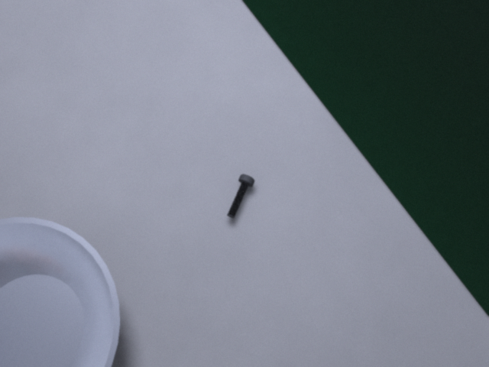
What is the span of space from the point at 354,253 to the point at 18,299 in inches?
7.49

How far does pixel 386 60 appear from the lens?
19.60 inches

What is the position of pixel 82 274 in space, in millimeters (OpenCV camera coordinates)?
(-88, 50, 250)

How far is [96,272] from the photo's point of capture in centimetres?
24.0

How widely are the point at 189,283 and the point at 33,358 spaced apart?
0.09 metres

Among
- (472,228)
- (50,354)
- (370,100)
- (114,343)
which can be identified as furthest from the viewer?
(370,100)

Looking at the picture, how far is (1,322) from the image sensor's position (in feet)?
0.82

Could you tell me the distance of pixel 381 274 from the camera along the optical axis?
26.3 cm

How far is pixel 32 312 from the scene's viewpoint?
0.25 m

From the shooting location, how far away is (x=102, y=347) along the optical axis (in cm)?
23.3

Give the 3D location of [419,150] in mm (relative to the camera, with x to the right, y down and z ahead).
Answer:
(204, -39, 537)

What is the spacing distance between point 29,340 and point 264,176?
160 mm

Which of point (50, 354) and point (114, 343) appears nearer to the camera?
point (114, 343)

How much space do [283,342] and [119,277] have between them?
9.9 cm

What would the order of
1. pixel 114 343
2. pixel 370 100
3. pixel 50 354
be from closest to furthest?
1. pixel 114 343
2. pixel 50 354
3. pixel 370 100

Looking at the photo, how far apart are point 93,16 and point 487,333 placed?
315 mm

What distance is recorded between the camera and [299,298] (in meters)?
0.26

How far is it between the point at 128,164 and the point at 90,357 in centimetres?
11.1

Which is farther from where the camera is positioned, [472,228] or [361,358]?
[472,228]

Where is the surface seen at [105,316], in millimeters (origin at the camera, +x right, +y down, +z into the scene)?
(-73, 69, 239)

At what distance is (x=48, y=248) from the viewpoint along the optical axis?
9.88 inches

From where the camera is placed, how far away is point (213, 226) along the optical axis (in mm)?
271
